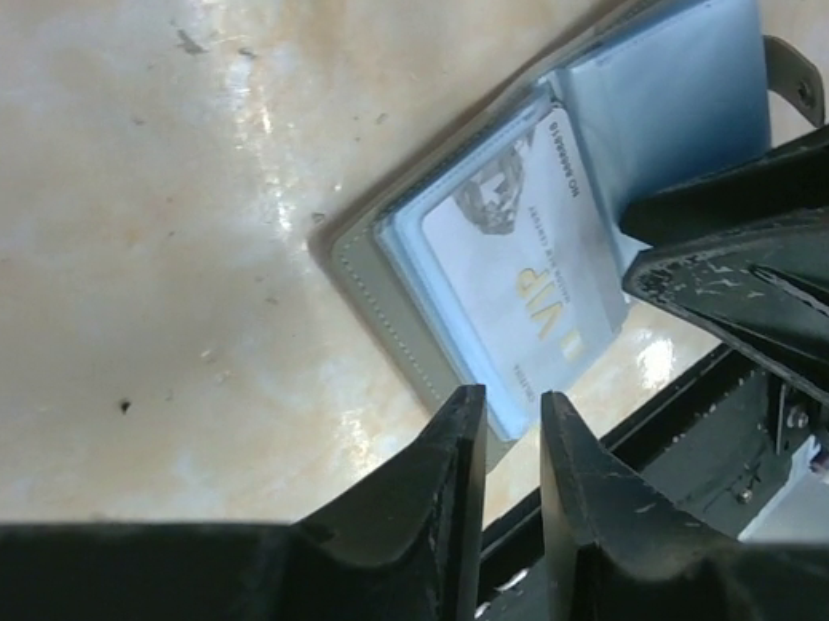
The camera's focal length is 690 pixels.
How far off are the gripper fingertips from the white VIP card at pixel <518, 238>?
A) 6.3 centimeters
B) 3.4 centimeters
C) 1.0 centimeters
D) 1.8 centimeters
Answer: A)
